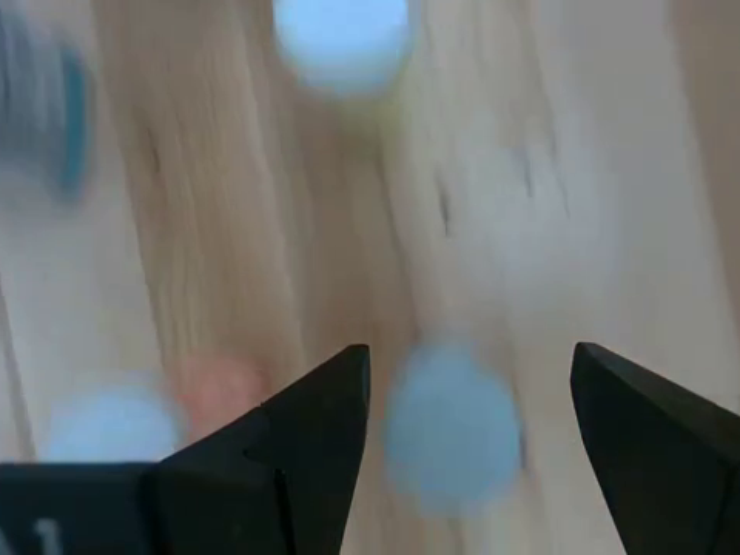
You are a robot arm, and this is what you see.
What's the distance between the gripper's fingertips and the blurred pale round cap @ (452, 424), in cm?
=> 1.3 cm.
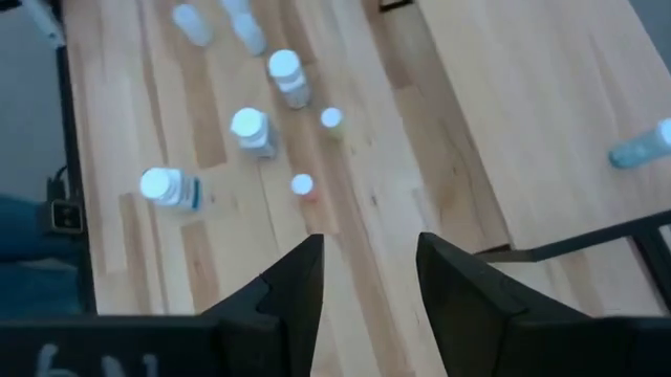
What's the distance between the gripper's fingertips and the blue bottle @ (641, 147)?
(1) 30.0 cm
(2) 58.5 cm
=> (1)
